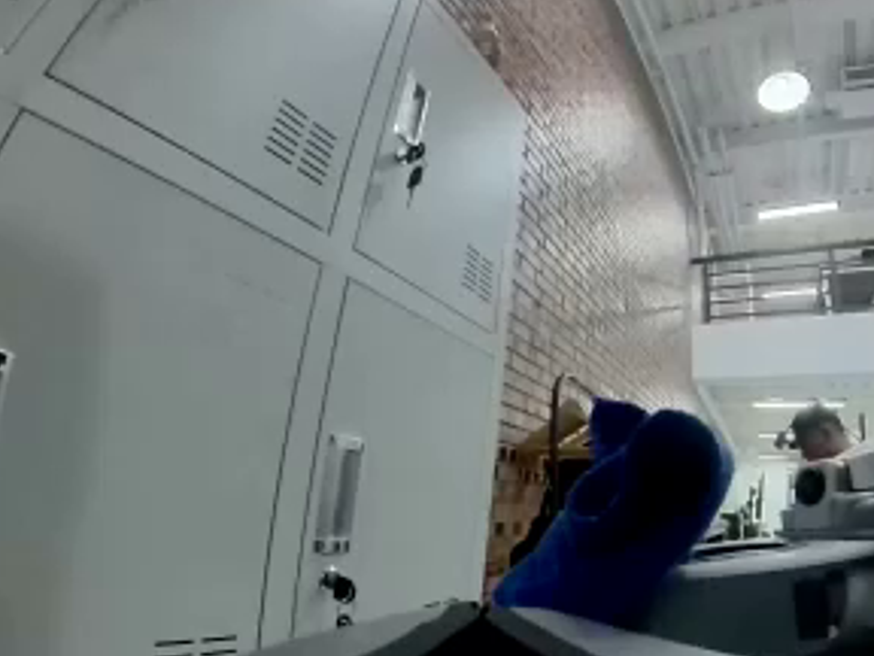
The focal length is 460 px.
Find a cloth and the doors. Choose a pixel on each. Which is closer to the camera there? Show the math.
Cloth: pixel (617, 517), depth ≈ 11.6 cm
Doors: pixel (86, 438), depth ≈ 23.1 cm
Compare the depths: 11.6 < 23.1
Closer: cloth
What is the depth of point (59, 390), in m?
0.219
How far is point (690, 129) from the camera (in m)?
4.643
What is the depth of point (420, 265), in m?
0.506
